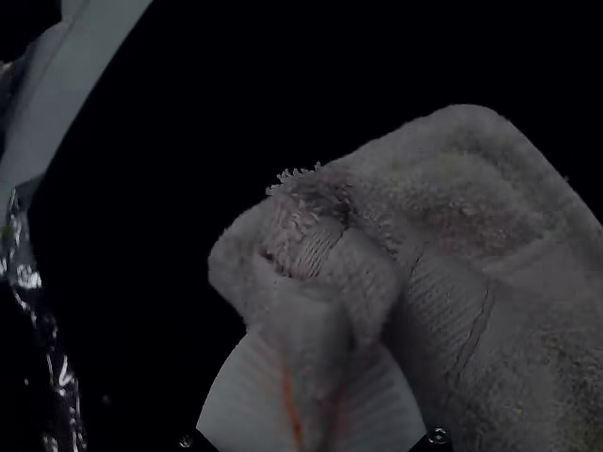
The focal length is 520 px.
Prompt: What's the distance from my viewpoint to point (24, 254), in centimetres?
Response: 31.8 centimetres.

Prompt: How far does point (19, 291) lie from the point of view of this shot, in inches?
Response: 12.1 inches.

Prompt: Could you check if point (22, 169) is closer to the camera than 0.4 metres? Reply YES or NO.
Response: NO.

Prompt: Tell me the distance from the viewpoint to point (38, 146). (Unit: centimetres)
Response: 49.5 centimetres.

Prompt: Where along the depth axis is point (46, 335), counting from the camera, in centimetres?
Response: 28.4 centimetres.

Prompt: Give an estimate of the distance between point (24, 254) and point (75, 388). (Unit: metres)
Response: 0.113 metres.

